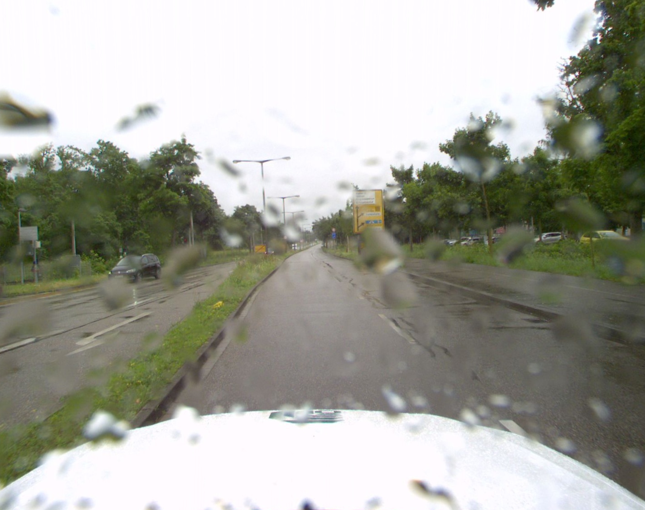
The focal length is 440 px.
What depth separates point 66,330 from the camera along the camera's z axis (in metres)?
8.66

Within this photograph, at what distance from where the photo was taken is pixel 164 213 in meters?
40.8

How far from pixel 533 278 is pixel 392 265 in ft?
38.0

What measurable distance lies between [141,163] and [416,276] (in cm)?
3130

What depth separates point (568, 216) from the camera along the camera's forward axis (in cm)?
5986

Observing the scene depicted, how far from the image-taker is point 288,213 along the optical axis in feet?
122

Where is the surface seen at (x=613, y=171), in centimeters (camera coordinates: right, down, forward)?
(1546, -442, 2433)

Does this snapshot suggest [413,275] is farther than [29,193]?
No

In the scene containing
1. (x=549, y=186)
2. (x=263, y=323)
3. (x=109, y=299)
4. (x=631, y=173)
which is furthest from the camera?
(x=549, y=186)

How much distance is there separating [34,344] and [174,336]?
2.89 meters

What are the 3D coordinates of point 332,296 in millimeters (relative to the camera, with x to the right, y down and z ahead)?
(227, 1173, 12926)

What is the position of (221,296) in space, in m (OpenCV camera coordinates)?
(-2.75, 1.07, 11.64)

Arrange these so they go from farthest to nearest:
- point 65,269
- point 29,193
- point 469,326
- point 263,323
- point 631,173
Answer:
1. point 29,193
2. point 65,269
3. point 631,173
4. point 263,323
5. point 469,326

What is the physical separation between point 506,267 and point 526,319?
11344mm

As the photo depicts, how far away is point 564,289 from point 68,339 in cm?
1140

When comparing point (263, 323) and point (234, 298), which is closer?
point (263, 323)

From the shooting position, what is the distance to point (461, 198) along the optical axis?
78.7 ft

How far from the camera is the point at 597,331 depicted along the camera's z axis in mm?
7511

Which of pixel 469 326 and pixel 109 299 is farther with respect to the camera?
pixel 109 299

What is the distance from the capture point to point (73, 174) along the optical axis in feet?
208

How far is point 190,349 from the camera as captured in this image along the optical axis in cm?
581

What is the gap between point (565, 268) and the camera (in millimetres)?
15916

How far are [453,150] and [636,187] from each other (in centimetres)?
938
